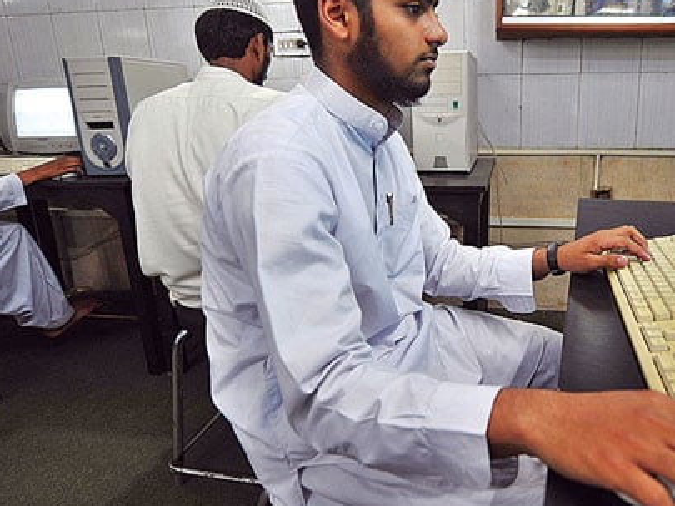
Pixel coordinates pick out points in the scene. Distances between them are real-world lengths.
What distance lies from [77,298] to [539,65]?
2499mm

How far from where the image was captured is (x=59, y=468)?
1830 millimetres

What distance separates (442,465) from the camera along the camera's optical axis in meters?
0.54

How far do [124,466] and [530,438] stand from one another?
1.62 metres

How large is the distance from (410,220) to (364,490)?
48cm

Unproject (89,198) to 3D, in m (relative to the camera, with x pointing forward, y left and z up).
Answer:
(2.20, 0.90, 0.21)

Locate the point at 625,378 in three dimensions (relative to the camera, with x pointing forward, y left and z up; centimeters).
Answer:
(54, -31, -14)

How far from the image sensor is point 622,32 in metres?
1.84

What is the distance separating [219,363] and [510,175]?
1.78 metres

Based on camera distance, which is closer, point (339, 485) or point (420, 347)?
point (339, 485)

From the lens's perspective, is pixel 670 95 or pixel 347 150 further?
pixel 670 95

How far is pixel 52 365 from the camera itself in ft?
8.15

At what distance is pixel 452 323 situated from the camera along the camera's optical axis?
108 centimetres

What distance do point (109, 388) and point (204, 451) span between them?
0.64 m

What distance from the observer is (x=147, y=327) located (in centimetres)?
226

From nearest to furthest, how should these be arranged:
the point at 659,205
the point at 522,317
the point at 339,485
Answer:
1. the point at 339,485
2. the point at 659,205
3. the point at 522,317

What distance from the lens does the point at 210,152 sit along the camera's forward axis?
5.14 ft

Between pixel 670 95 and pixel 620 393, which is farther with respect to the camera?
pixel 670 95

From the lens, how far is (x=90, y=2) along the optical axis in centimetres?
268

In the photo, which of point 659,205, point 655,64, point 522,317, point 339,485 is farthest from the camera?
point 522,317

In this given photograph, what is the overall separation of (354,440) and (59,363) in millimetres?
2234

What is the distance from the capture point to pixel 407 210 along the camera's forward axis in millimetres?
1013

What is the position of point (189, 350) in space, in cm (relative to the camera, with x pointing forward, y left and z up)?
(246, 61, -41)
